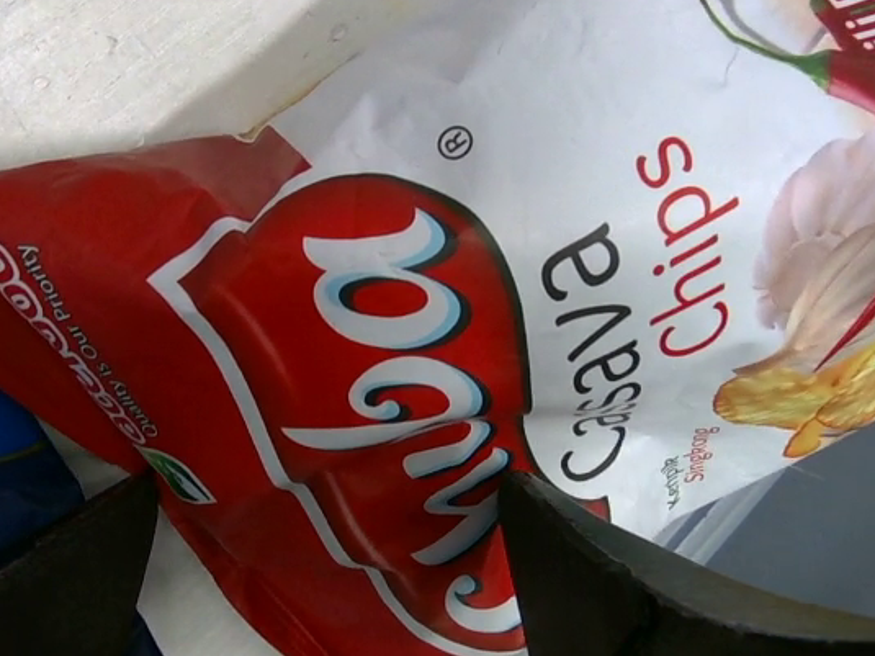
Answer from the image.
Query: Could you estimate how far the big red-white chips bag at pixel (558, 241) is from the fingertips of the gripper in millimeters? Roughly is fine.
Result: 75 millimetres.
